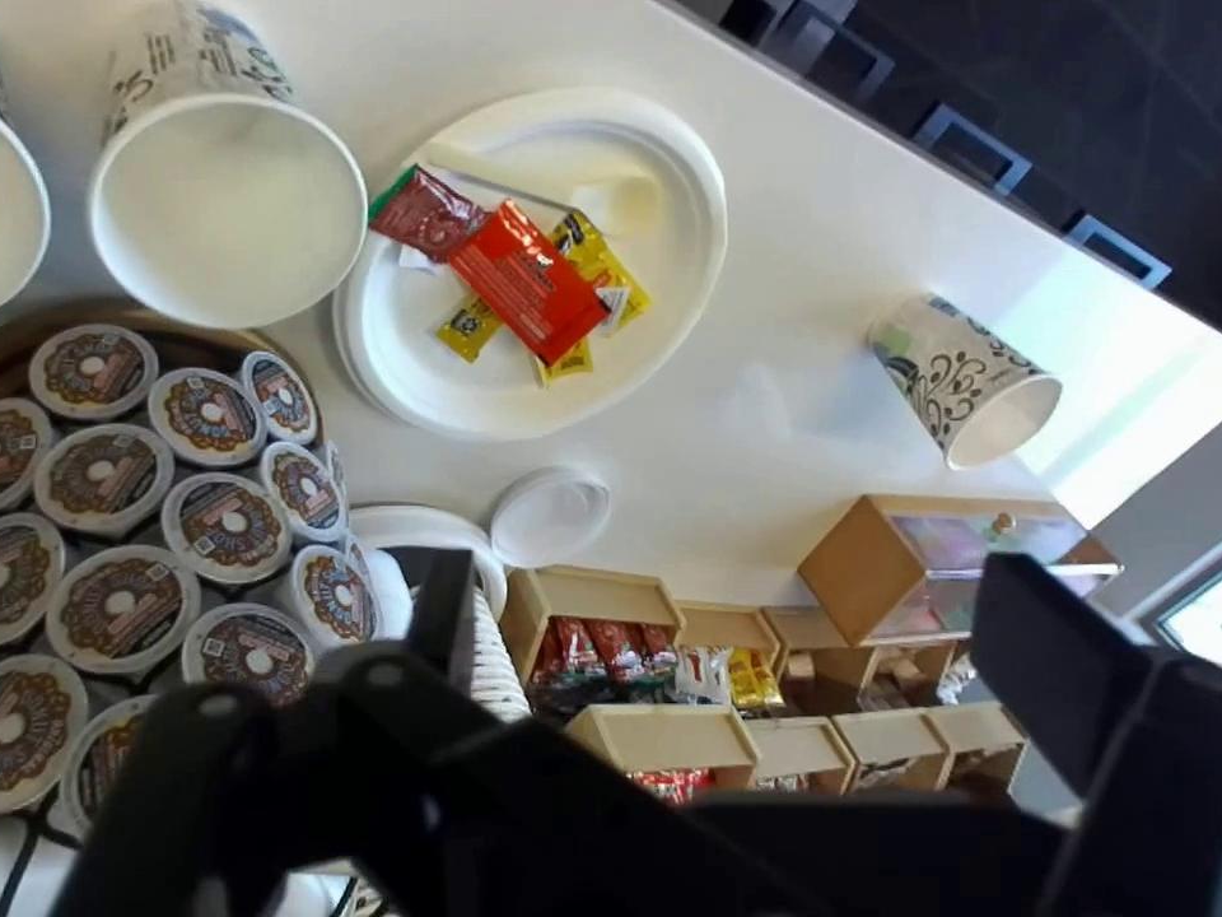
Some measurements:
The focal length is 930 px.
Question: Do you think the larger white plate at (568, 131) or the patterned paper cup at (982, 396) is closer to the camera?
Answer: The larger white plate

Question: So how long's the patterned paper cup at (982, 396)?
Answer: Around 0.121 meters

Question: Work out how far the white spoon is from the camera's viewpoint.
Answer: Around 0.501 meters

